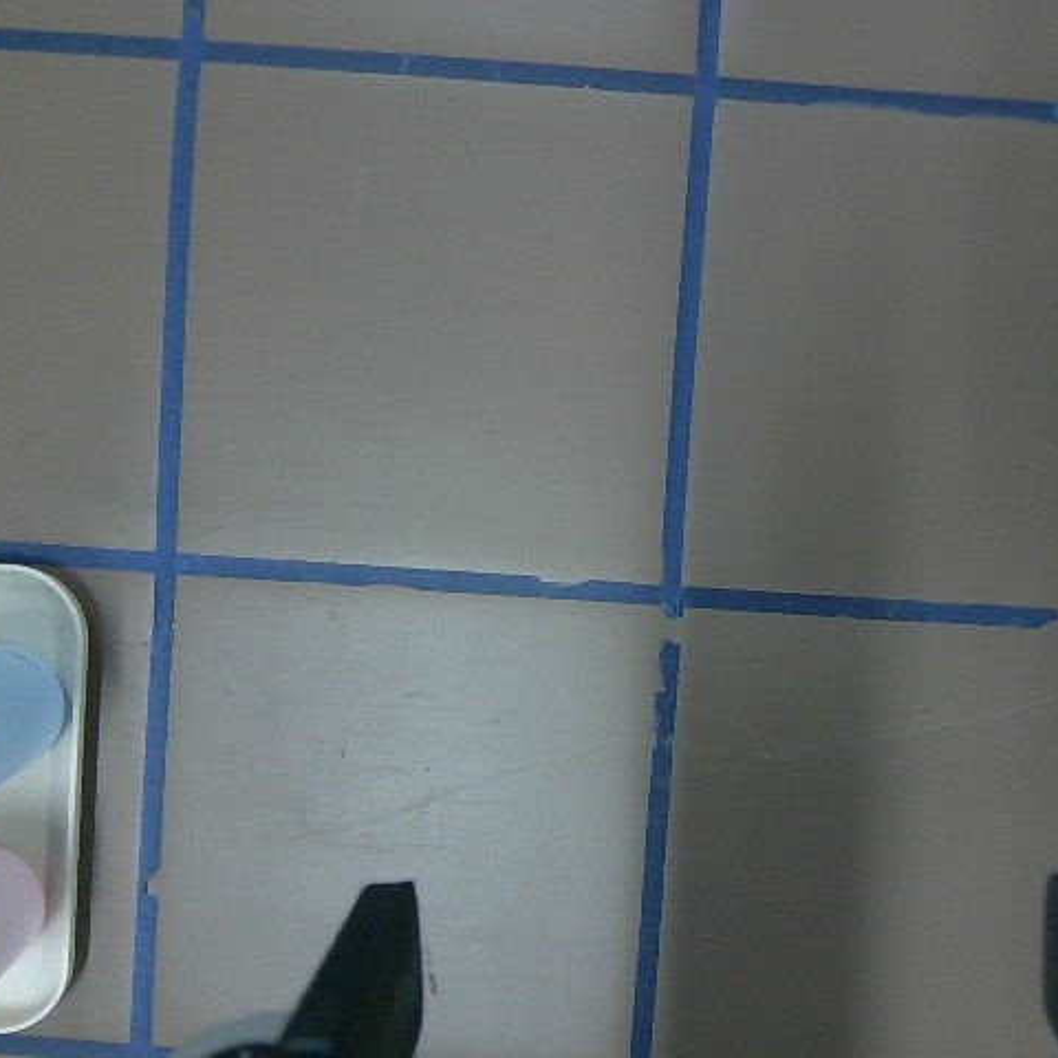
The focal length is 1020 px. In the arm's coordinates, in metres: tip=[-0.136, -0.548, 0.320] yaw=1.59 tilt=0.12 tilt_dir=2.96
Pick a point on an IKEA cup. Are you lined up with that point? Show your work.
IKEA cup: at (3, 706)
Spot straight below the gripper: (664, 657)
Error right in the image ≈ -0.276 m
Error up in the image ≈ -0.007 m
Image right, in the arm's axes = (cos(yaw), sin(yaw)) = (cos(1.59), sin(1.59)) = (-0.019, 1.000)
Image up, in the arm's axes = (-sin(yaw), cos(yaw)) = (-1.000, -0.019)
Move = error right · image right + error up · image up = -0.276 · (-0.019, 1.000) + (-0.007) · (-1.000, -0.019) = (0.012, -0.276) m
New position = tip + move = (-0.136, -0.548) + (0.012, -0.276) = (-0.124, -0.824) m
Length of the move = √(0.012² + (-0.276)²) = 0.276 m
Lined up (within 0.02 m)? 0.276 ≥ 0.02, so no
